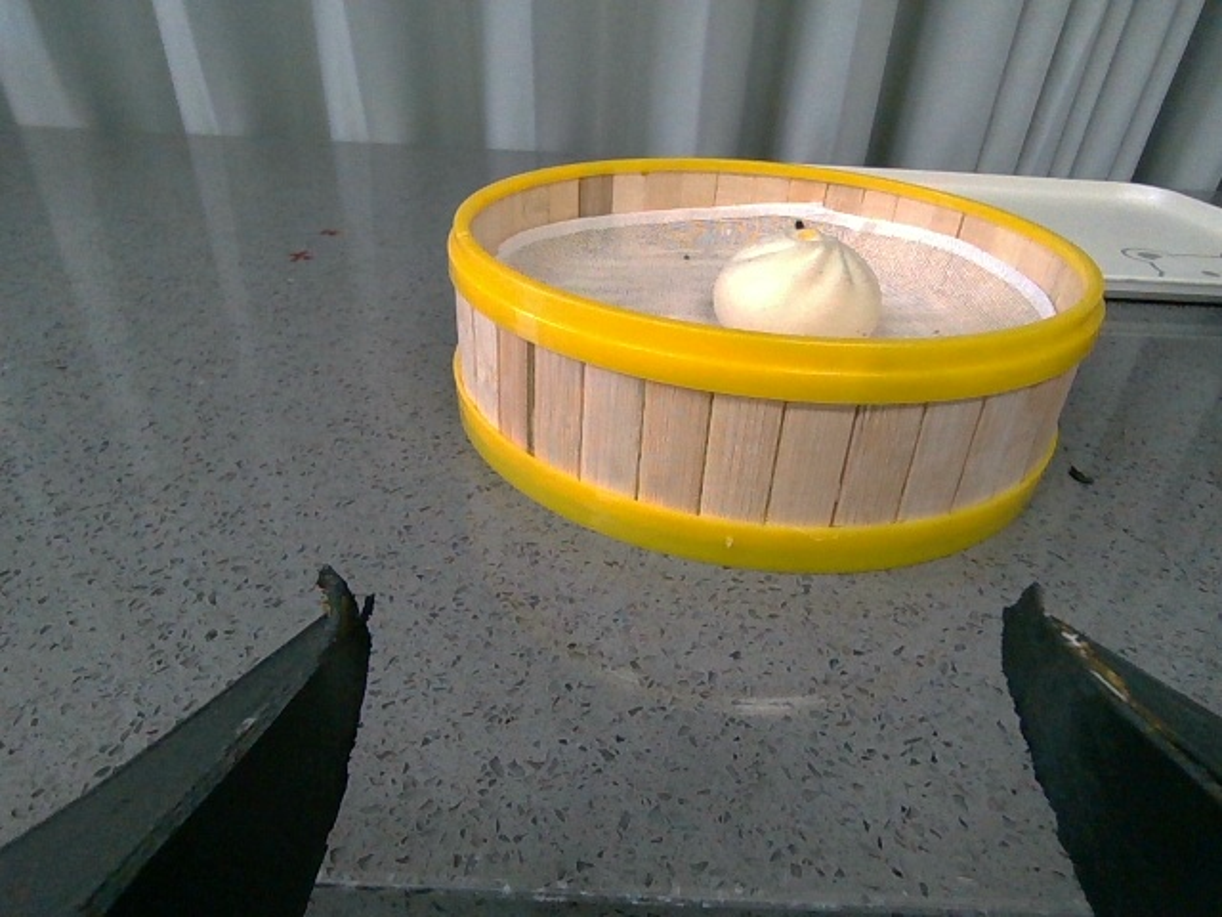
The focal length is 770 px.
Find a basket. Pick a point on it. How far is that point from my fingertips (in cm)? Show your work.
Where the fingertips would meet: at (677, 630), depth: about 10.2 cm
Basket: at (711, 444), depth: about 19.3 cm
Ahead = object depth - fingertip depth = 19.3 - 10.2 = 9.1 cm
Right of the fingertips: about 1.7 cm
Down from the fingertips: about -2.8 cm
Total distance = sqrt(ahead^2 + right^2 + down^2) = sqrt(9.1^2 + 1.7^2 + (-2.8)^2) = 9.7 cm
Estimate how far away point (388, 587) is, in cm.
20.1
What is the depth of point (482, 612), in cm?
19.5
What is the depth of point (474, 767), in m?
0.157
